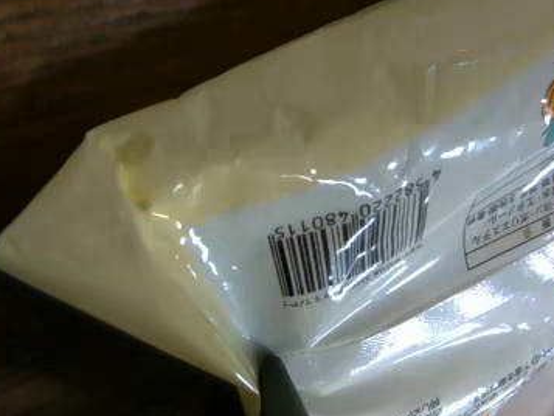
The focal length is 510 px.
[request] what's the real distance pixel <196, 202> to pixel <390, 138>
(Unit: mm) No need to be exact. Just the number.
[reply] 29
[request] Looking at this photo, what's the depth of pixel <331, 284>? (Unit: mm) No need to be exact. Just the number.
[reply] 81
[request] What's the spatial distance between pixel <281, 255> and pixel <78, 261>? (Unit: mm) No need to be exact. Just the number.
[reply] 28
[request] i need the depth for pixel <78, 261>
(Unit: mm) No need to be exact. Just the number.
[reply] 60
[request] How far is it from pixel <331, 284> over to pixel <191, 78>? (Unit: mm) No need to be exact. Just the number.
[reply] 38
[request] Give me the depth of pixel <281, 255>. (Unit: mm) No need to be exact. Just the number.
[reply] 73
